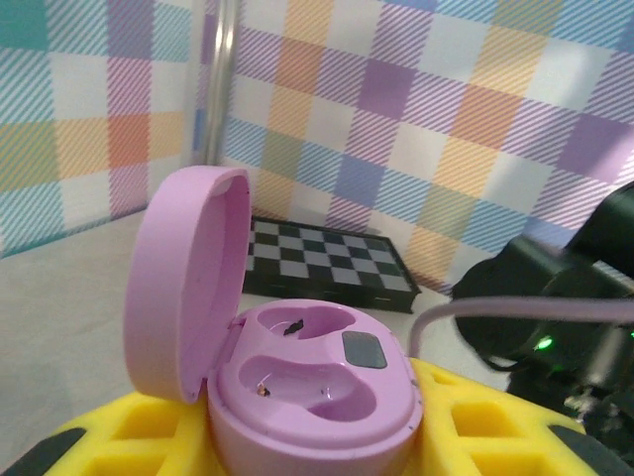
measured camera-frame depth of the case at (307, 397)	0.070 meters
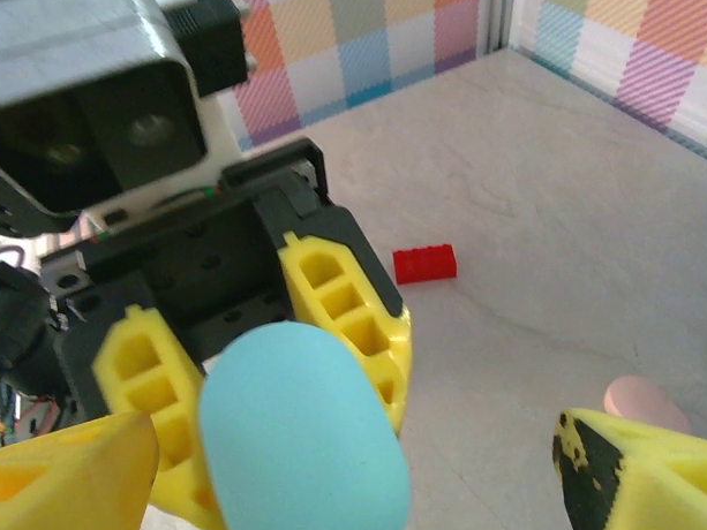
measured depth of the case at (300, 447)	0.096 meters
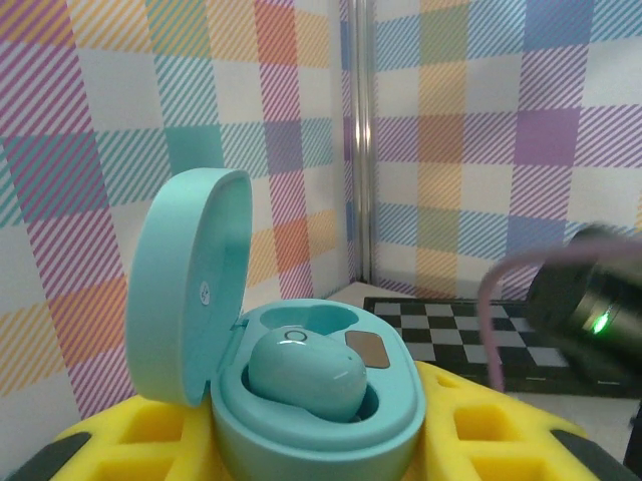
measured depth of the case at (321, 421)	0.058 meters
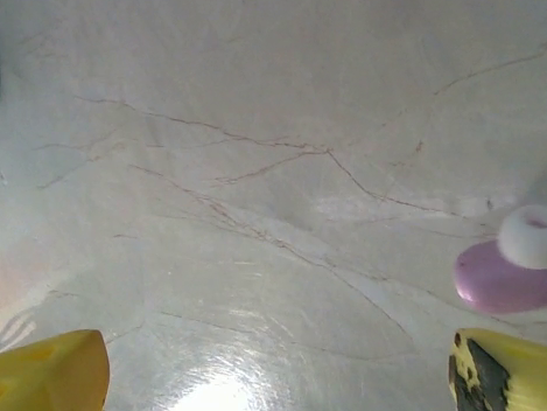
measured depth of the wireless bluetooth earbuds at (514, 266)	0.103 meters
